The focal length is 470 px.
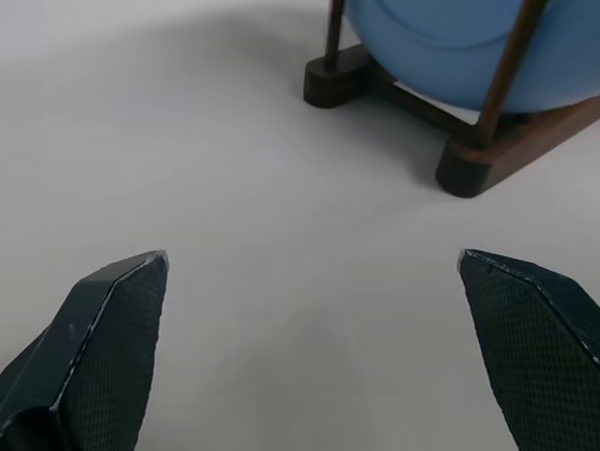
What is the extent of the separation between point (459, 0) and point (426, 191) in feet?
0.258

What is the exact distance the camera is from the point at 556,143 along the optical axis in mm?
245

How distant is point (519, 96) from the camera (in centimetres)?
19.5

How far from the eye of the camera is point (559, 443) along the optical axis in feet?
0.234

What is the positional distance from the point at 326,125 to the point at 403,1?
0.219 feet

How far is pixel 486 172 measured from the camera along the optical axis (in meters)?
0.204

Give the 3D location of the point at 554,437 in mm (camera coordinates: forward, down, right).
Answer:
(72, 32, 38)

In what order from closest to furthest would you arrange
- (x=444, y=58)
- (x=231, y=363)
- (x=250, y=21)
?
(x=231, y=363)
(x=444, y=58)
(x=250, y=21)

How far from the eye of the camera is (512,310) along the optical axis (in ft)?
0.277

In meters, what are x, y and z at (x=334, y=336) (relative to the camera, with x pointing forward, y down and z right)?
(0.144, 0.034, 0.011)

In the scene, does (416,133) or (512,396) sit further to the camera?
(416,133)

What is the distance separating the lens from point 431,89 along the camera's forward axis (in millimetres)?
224

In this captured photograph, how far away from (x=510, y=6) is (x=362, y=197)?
9.0cm

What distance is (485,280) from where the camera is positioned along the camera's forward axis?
0.312 feet

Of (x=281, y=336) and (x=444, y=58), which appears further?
(x=444, y=58)

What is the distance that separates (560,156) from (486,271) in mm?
181

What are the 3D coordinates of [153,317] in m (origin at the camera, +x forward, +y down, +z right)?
(0.092, 0.018, -0.029)

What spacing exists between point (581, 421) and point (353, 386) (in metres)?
0.073

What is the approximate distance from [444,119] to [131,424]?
0.206m

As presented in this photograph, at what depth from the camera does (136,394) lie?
79mm

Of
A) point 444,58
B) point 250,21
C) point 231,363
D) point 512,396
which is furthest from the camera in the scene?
point 250,21

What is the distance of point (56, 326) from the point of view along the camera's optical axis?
66mm

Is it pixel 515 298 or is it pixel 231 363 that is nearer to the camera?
pixel 515 298
